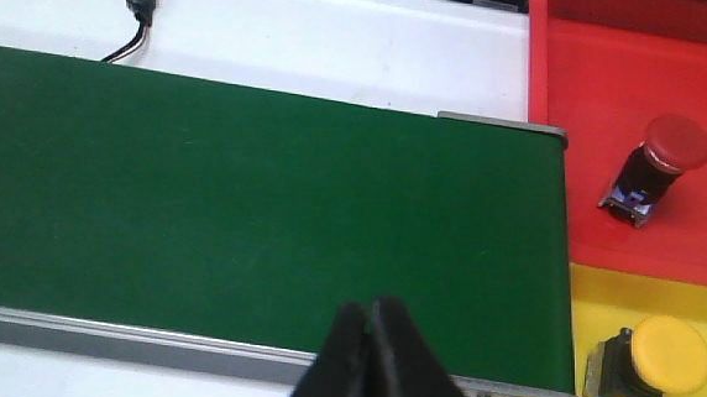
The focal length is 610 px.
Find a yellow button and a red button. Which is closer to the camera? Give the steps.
Yellow button: at (671, 356), depth ≈ 29.1 cm
Red button: at (676, 140), depth ≈ 35.8 cm
Depths: 29.1 < 35.8
Closer: yellow button
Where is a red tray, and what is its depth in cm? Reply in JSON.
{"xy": [627, 53], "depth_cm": 49.5}
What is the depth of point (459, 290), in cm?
30.6
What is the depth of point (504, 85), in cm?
46.6
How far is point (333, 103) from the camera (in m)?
0.35
